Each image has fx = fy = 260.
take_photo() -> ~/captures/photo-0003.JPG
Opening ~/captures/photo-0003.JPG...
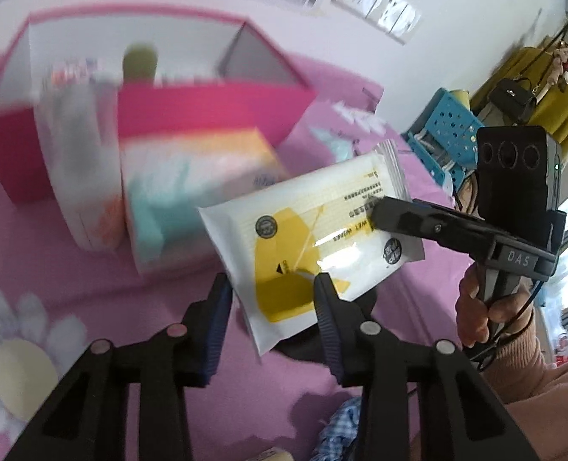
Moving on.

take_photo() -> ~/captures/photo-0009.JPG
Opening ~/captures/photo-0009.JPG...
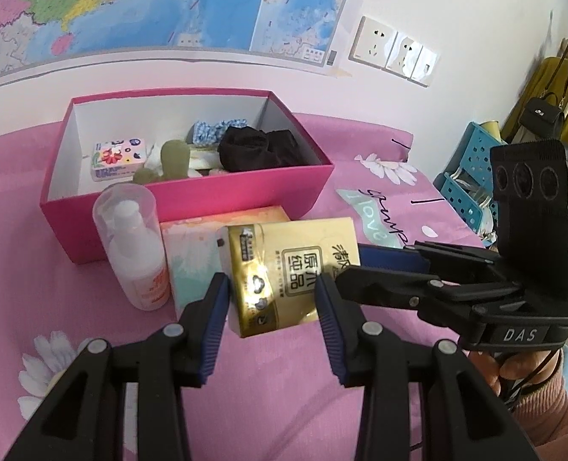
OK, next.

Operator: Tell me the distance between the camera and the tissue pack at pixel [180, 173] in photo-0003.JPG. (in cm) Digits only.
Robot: 14.8
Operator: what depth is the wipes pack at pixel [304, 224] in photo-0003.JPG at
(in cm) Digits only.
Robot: 12.3
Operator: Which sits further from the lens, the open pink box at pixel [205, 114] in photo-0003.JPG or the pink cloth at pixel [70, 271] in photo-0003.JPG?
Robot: open pink box
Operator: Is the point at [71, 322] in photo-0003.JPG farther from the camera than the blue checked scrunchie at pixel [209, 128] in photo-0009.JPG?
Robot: nope
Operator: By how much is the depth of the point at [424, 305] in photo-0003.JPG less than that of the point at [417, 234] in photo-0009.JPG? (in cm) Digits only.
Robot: 10.9
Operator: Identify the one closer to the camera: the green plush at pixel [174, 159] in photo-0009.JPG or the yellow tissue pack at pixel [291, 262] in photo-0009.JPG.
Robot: yellow tissue pack
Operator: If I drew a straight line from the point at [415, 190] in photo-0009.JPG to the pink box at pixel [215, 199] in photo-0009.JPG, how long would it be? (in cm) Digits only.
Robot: 41.0
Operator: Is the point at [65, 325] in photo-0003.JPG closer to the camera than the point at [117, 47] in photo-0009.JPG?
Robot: yep
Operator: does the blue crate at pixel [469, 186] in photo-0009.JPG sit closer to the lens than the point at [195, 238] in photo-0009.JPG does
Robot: nope
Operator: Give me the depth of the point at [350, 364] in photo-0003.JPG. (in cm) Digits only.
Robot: 6.6
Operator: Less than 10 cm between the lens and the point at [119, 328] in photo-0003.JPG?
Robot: nope
